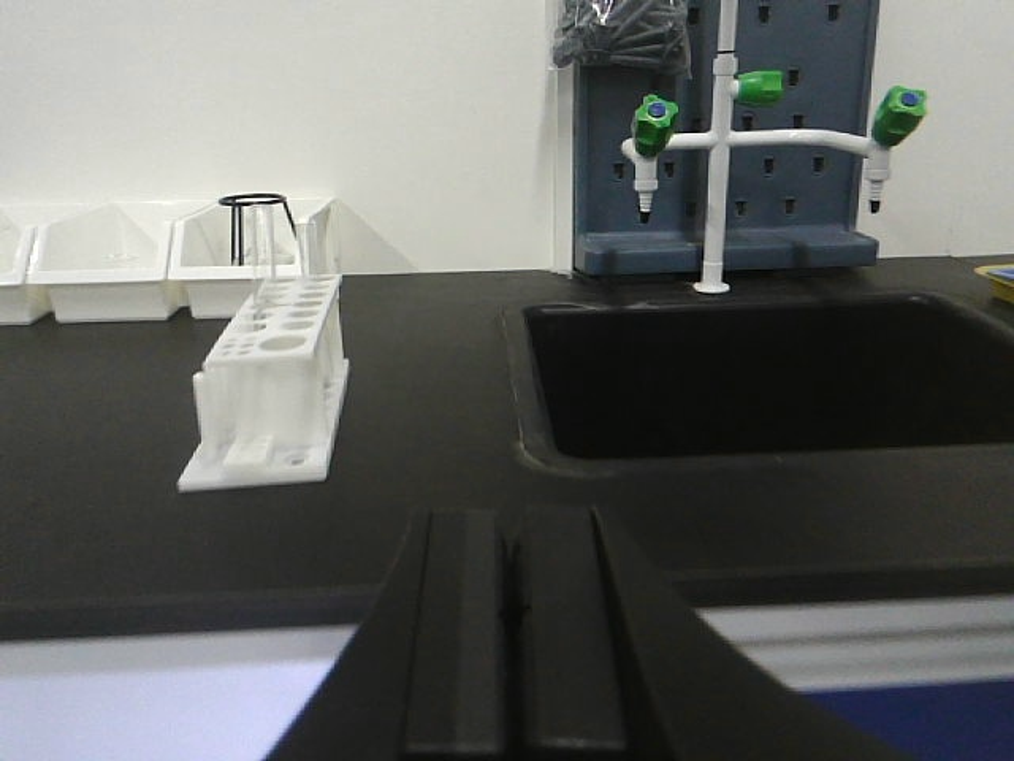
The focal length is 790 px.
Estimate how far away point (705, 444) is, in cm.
100.2
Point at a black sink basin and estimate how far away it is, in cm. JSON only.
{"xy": [699, 379], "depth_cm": 97.6}
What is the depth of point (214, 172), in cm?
109.3
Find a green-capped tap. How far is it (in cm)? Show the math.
Position in the image: (903, 110)
Opposite edges: (880, 103), (916, 127)
Apparent size = √((916 − 880)² + (127 − 103)²) = 43 px
Actual size ≈ 4.1 cm
Distance from the camera = focal length × actual size / apparent size = 790 × 4.1 / 43 = 75.3 cm
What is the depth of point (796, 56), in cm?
105.2
